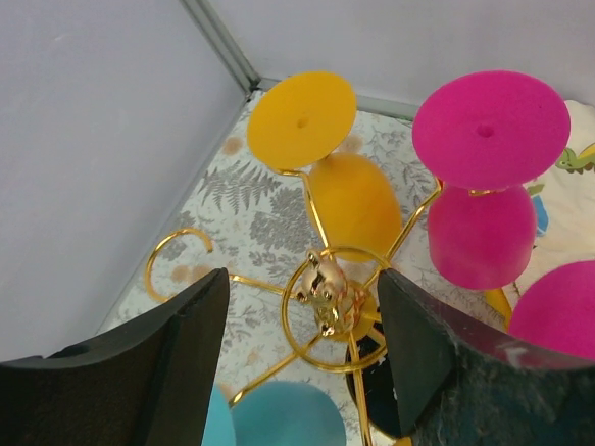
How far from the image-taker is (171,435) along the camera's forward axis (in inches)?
3.46

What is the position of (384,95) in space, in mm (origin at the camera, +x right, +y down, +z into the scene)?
(136, -200, 624)

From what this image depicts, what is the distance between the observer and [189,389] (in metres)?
0.10

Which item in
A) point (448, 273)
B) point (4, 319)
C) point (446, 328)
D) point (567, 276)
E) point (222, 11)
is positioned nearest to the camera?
point (446, 328)

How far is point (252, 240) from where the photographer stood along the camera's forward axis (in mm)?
602

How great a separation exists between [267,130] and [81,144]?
428 mm

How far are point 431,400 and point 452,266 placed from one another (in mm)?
229

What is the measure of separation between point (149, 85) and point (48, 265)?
311 millimetres

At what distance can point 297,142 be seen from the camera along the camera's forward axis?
247mm

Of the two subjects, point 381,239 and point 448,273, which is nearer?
point 448,273

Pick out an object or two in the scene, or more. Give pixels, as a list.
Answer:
- wine glass rack [328, 290]
- teal glass [288, 427]
- pink glass [482, 232]
- yellow glass [355, 204]

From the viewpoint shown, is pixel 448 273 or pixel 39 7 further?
pixel 39 7

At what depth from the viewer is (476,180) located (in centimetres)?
19.3

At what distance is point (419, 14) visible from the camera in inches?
17.92

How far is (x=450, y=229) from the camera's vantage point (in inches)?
10.97

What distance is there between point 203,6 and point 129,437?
68.9 cm

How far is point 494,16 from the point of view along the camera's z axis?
0.41 meters

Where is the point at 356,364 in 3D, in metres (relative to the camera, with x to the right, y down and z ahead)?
(0.029, 0.068, 0.191)
